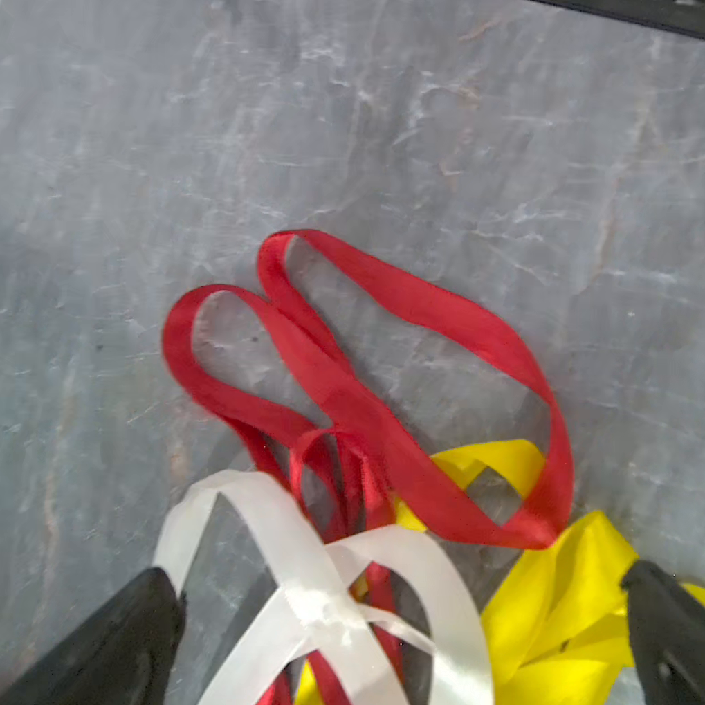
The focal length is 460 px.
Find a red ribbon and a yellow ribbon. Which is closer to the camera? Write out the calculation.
Red ribbon: at (387, 468), depth ≈ 18.2 cm
Yellow ribbon: at (553, 617), depth ≈ 14.8 cm
Comparison: 14.8 < 18.2
Closer: yellow ribbon
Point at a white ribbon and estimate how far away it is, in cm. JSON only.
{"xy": [309, 617], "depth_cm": 16.7}
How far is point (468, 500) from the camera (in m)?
0.171
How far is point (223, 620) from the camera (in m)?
0.221
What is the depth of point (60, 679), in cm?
6.6
